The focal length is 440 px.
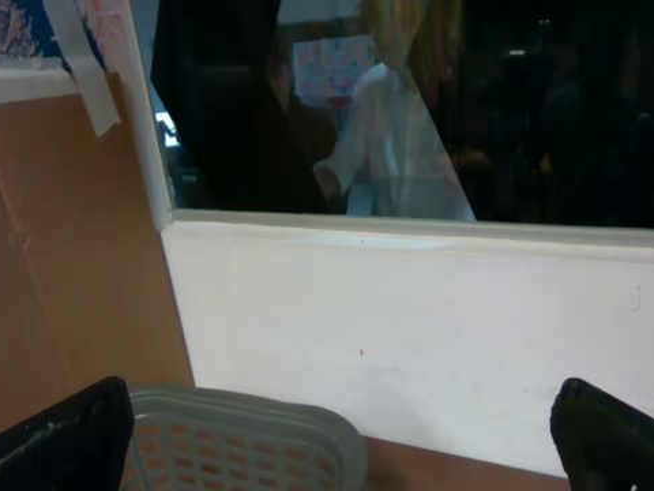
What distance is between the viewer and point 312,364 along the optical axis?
2.445 feet

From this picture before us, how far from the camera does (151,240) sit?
74.5cm

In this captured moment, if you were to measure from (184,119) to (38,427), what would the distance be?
2.369 ft

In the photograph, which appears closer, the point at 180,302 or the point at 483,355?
the point at 483,355

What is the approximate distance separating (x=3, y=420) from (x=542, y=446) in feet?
2.370

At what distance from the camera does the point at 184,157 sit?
2.485 ft

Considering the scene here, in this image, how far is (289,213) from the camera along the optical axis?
0.716 metres

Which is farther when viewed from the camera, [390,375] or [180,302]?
[180,302]

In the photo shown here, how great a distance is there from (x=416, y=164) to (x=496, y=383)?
337mm

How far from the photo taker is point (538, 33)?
50.8cm

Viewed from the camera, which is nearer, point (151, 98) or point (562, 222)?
point (562, 222)

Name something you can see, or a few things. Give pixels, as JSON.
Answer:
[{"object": "grey mesh basket", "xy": [240, 430]}]

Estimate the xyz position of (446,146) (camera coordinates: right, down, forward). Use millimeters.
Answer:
(160, -133, 591)

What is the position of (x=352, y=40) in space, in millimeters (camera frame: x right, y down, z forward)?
(34, -274, 590)

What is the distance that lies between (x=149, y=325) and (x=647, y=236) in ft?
2.424

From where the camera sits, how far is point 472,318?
612 mm

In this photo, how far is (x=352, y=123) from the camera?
62.9 cm

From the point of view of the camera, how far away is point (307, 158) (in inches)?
26.51
